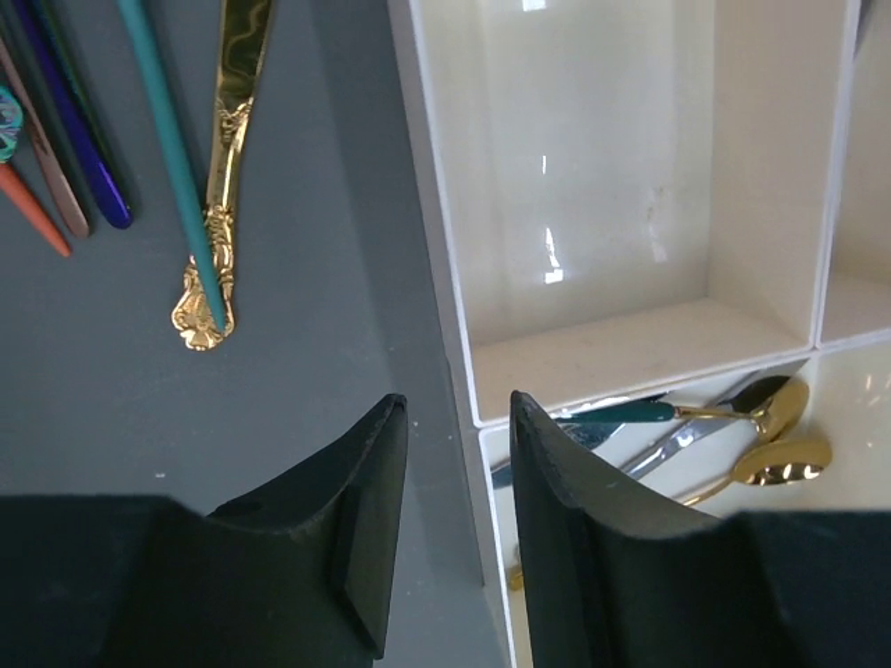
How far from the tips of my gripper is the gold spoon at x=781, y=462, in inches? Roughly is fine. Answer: About 11in.
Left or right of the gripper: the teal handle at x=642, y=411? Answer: Right.
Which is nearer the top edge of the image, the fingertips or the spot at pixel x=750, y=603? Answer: The fingertips.
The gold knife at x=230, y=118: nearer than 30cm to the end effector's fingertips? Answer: Yes.
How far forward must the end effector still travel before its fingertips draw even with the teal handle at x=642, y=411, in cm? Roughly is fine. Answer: About 8cm.
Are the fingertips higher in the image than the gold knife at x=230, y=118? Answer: No.
